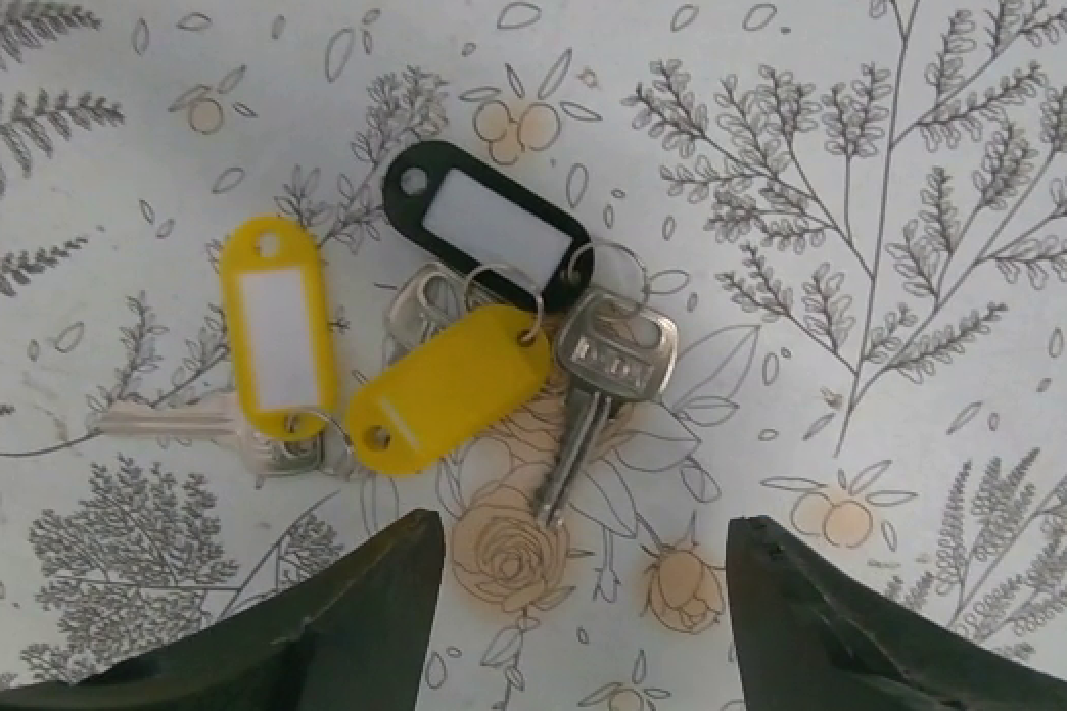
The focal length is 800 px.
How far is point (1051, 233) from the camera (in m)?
0.162
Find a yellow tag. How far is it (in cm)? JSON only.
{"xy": [279, 323], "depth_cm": 17.2}
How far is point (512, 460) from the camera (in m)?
0.175
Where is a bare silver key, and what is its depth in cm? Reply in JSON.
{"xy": [599, 376], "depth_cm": 17.0}
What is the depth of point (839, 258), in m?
0.165
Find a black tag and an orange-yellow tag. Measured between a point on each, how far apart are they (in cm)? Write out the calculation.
Black tag: pixel (487, 199), depth ≈ 16.6 cm
Orange-yellow tag: pixel (446, 389), depth ≈ 16.8 cm
Difference in the image plane ≈ 4.1 cm
Depth difference = 16.8 - 16.6 = 0.2 cm
Straight-line distance = sqrt(difference in the image plane^2 + depth difference^2) = sqrt(4.1^2 + 0.2^2) = 4.1 cm
